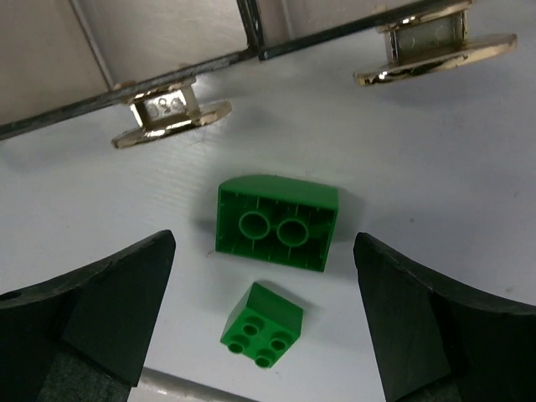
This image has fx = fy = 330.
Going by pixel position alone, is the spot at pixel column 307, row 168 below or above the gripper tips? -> Above.
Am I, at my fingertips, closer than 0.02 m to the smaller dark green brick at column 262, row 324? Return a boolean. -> False
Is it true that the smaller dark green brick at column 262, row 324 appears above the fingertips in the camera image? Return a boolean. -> False.
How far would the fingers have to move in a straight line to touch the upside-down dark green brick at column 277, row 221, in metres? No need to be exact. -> 0.02 m.
